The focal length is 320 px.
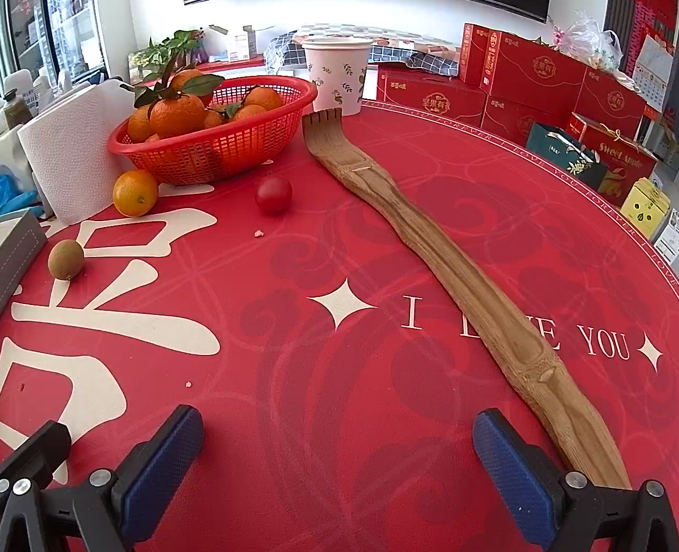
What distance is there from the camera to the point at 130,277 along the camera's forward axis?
15.8cm

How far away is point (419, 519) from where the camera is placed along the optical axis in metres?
0.083

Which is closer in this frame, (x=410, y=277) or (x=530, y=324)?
(x=530, y=324)

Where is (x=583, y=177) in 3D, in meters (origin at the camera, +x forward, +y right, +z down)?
(0.818, 0.799, -0.354)

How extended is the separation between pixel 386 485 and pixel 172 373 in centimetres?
9.6

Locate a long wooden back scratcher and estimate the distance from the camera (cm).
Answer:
(444, 267), 15.2 cm

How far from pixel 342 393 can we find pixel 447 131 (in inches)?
11.34

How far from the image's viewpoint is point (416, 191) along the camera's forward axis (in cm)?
21.1

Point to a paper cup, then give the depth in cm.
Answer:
(336, 80), 28.2 cm

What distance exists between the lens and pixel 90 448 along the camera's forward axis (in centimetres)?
9.2

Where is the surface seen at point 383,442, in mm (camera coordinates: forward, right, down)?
(103, 16, 58)

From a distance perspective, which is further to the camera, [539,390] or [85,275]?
[85,275]

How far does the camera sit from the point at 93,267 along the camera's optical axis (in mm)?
165

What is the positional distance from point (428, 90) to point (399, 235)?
1191mm

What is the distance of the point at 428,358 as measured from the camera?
0.415 ft

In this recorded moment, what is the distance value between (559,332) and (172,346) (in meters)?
0.186

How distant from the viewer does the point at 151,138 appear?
0.206 m

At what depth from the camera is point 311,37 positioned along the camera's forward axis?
1.156 m

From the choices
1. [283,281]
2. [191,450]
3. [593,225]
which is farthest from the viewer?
[593,225]
